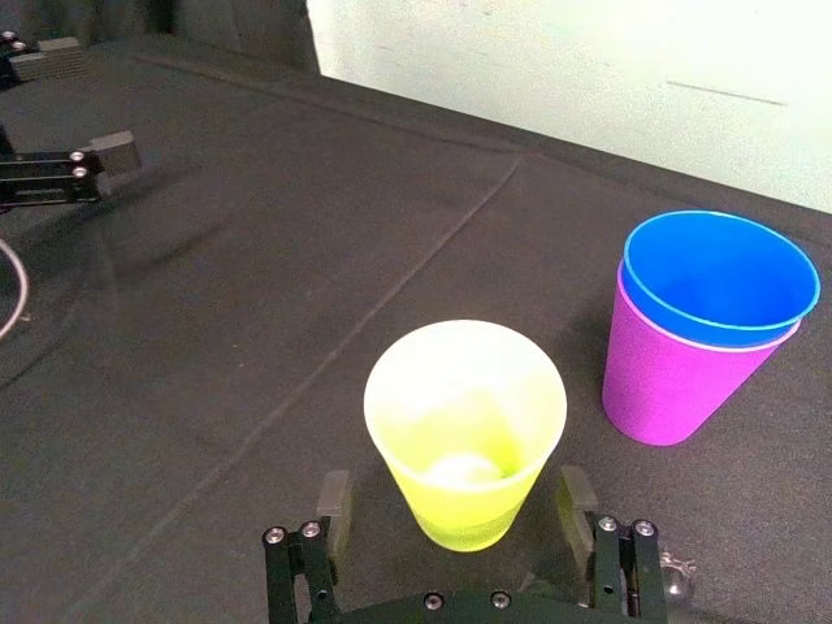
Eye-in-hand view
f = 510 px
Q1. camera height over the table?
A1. The camera is at 22.0 cm.

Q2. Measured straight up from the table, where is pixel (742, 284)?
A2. It's 6.8 cm up.

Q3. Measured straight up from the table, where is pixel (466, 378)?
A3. It's 5.9 cm up.

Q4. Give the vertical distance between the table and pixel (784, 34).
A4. It's 1.9 cm up.

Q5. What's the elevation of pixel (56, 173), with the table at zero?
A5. It's 10.1 cm up.

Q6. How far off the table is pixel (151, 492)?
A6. It's 0.0 cm up.

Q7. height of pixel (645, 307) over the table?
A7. Its height is 8.5 cm.

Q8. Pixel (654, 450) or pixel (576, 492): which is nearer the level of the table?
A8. Pixel (654, 450) is lower.

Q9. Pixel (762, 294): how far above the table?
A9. It's 7.2 cm up.

